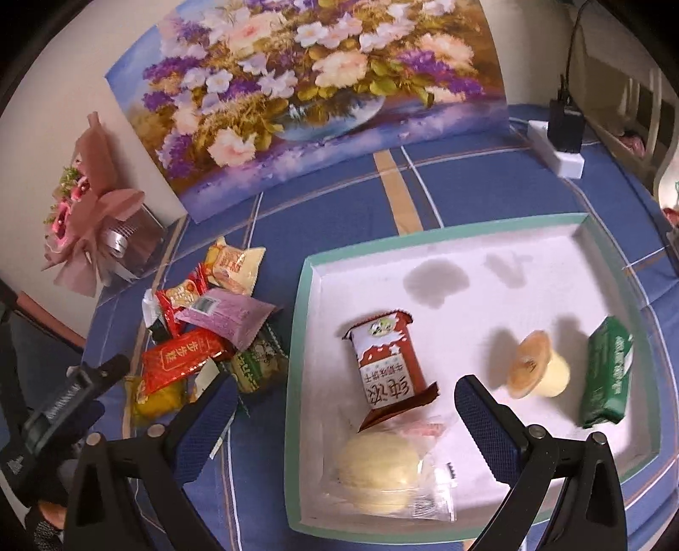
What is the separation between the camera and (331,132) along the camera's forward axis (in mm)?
331

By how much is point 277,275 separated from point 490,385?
9.44 inches

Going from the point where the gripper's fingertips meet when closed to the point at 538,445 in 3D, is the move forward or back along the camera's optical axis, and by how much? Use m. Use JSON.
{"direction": "back", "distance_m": 0.077}

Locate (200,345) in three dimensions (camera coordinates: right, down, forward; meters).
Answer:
(-0.152, 0.051, 0.245)

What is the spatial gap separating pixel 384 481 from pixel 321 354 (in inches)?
4.79

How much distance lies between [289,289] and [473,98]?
387 mm

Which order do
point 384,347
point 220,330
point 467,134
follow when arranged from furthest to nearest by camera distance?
point 467,134
point 220,330
point 384,347

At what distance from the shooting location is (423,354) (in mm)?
190

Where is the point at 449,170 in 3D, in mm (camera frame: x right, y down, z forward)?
(135, -162, 286)

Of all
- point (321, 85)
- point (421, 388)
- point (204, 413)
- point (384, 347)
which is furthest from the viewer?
point (321, 85)

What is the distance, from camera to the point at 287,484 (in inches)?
5.81

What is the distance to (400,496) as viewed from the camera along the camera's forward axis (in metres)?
0.114

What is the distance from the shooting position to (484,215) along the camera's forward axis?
236 mm

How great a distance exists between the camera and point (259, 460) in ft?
0.621

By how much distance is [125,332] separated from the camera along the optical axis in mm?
371

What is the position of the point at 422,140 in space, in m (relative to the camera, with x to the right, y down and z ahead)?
(0.120, -0.241, 0.334)

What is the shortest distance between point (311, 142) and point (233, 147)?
0.416 feet

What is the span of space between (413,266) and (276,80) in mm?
322

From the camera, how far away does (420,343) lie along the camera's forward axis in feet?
0.641

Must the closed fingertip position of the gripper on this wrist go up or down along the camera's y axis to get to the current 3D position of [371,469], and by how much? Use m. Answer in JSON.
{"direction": "down", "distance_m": 0.061}

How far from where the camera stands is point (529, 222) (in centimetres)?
18.6

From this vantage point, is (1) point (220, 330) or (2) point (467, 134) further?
(2) point (467, 134)

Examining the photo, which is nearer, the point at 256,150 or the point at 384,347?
the point at 384,347

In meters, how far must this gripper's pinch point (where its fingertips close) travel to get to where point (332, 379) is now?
0.082

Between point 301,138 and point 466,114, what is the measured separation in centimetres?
25.8

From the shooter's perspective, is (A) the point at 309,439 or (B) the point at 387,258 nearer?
(A) the point at 309,439

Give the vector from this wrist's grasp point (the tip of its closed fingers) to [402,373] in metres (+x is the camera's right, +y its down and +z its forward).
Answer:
(0.037, 0.014, 0.034)
